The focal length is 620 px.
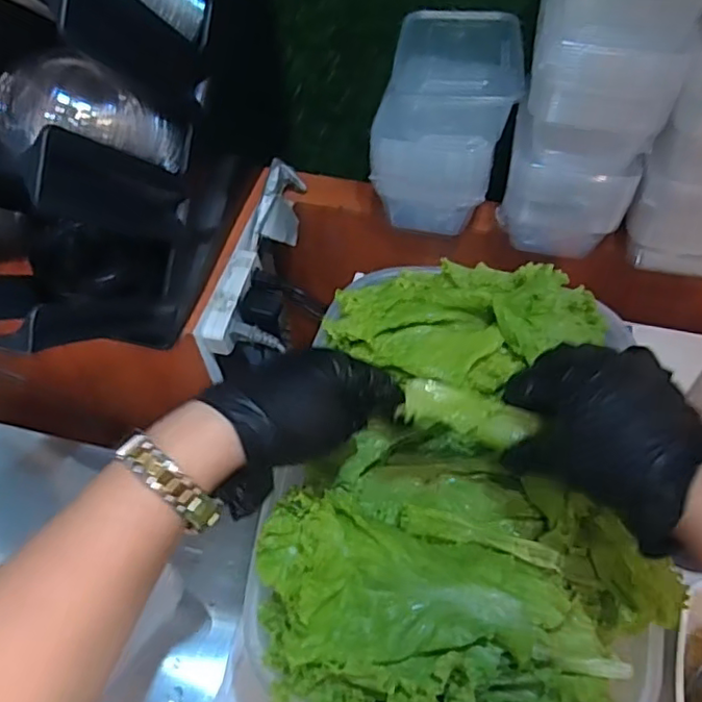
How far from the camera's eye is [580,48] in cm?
46.9

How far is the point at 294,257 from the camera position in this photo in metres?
0.801

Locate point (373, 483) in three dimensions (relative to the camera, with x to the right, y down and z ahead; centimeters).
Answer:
(1.7, 9.7, 45.9)

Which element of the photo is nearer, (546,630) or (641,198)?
(546,630)

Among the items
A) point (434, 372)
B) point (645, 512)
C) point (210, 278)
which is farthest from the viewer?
point (210, 278)

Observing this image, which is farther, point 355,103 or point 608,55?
point 355,103

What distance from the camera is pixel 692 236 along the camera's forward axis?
0.582m

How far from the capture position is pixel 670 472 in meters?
0.278

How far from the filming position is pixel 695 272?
0.626 metres

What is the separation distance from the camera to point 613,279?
2.234ft

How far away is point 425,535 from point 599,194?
1.219 ft

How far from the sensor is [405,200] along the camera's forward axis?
63.8 cm

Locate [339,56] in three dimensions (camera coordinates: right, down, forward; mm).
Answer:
(-13, -339, 710)

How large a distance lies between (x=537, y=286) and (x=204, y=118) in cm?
35.1

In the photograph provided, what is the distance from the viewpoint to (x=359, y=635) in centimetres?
34.7

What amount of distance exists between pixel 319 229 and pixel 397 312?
12.38 inches

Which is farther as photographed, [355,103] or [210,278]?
[355,103]

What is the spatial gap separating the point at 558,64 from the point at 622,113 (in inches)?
3.06

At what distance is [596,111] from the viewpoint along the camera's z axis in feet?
1.689

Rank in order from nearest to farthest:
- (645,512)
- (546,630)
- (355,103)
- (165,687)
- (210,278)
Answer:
(645,512) < (546,630) < (165,687) < (210,278) < (355,103)

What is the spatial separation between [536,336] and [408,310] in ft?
0.315

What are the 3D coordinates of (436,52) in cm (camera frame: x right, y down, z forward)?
(8.3, -28.6, 58.6)

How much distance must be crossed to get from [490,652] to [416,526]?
9.1 cm
